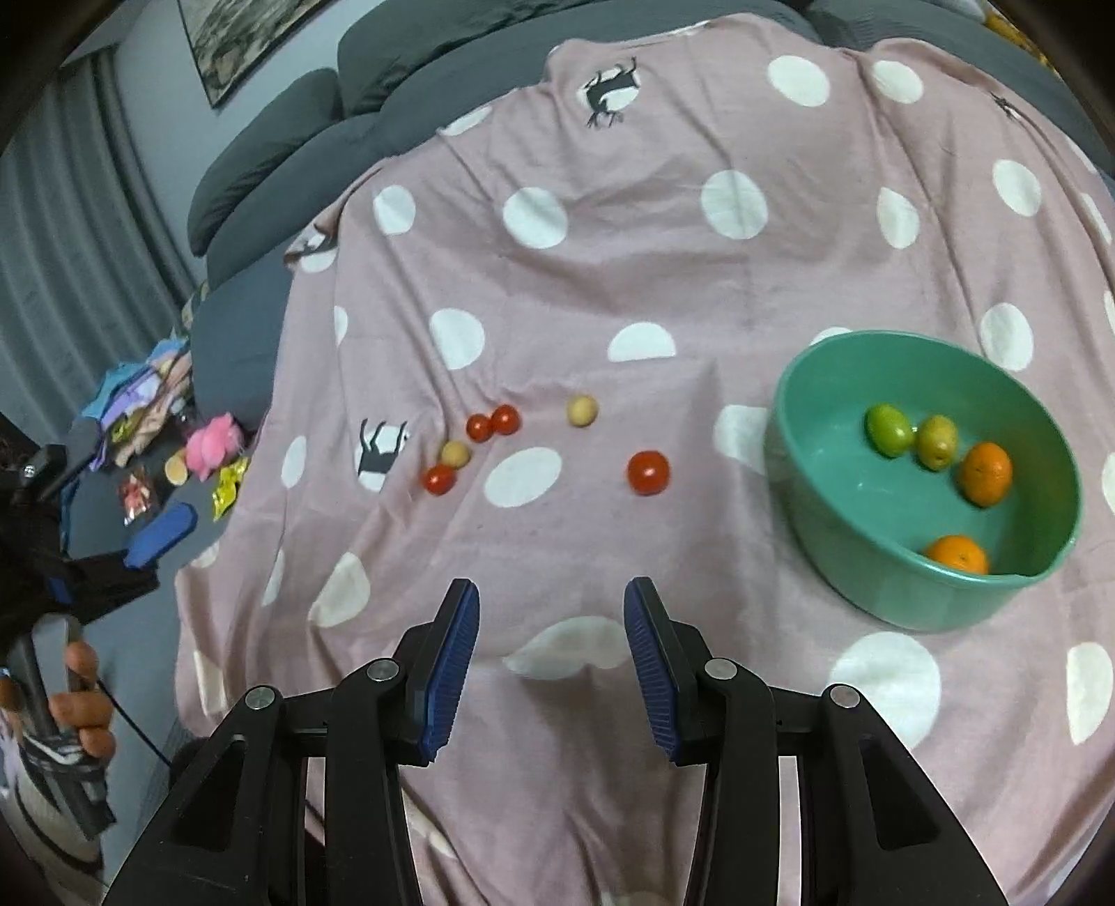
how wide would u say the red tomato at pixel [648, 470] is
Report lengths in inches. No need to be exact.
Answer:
approximately 1 in
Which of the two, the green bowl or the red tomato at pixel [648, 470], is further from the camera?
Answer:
the red tomato
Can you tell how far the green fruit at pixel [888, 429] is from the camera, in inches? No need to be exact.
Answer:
approximately 9 in
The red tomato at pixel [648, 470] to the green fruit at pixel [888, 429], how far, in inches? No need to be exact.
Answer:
approximately 7 in
